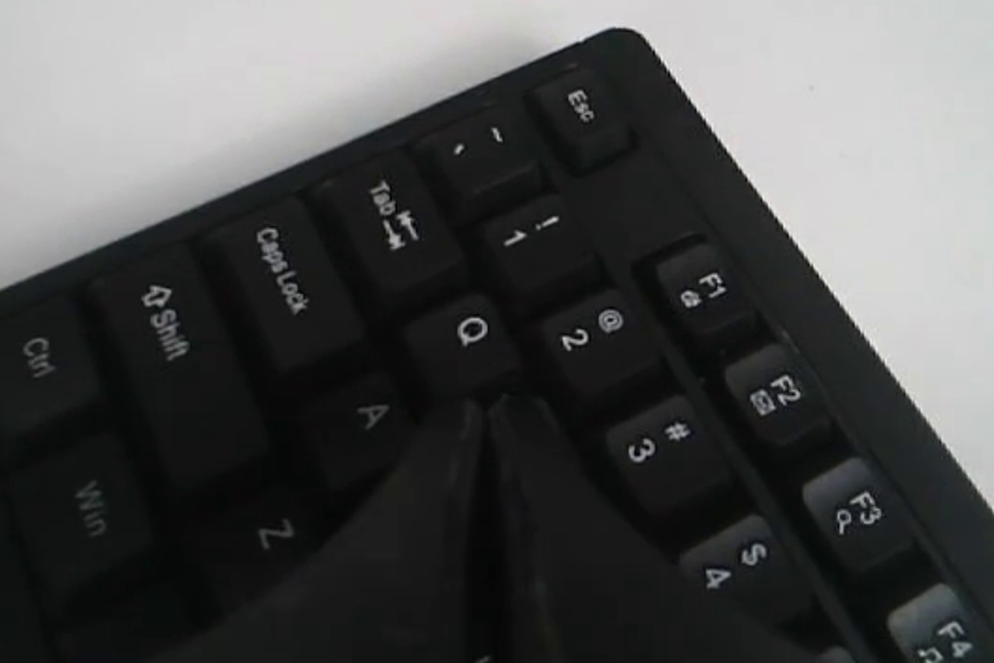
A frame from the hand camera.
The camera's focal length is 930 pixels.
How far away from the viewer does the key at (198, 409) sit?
Around 136 mm.
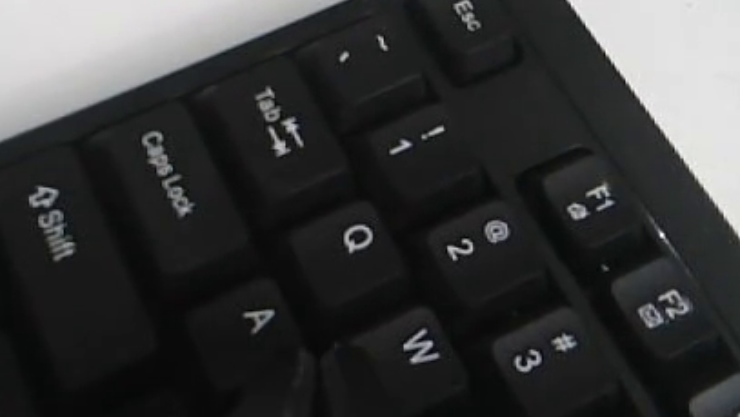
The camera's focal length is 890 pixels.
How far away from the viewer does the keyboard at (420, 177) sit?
Around 141 mm.
